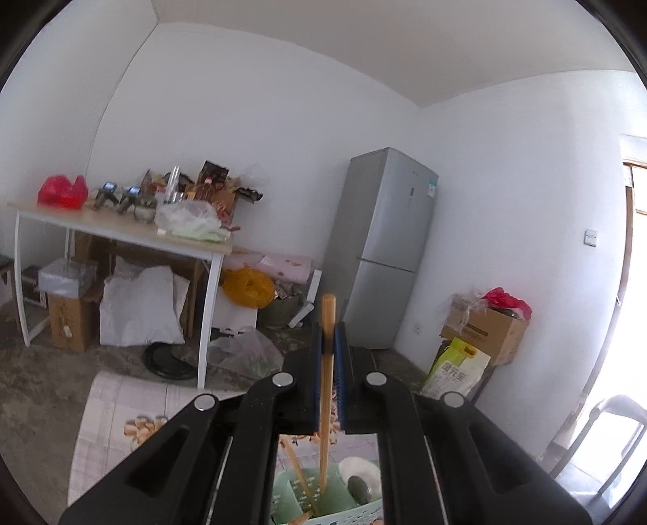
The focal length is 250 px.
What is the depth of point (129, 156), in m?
1.417
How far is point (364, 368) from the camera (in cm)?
8.5
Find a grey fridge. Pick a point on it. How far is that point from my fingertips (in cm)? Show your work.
Where the fingertips would meet: at (323, 336), depth ≈ 13.1 cm
Grey fridge: at (384, 246), depth ≈ 179.2 cm
Forward = object depth − fingertip depth = 179.2 − 13.1 = 166.1 cm
Right of the fingertips ≈ 44.9 cm
Down from the fingertips ≈ -22.1 cm
Straight-line distance = √(forward² + right² + down²) = √(166.1² + 44.9² + (-22.1)²) = 173.5 cm
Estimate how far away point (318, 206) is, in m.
2.132
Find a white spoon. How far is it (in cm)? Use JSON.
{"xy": [360, 473], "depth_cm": 17.9}
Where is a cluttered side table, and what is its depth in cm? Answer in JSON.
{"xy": [121, 230], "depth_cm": 63.2}
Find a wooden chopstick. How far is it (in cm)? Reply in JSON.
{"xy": [328, 311], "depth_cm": 13.1}
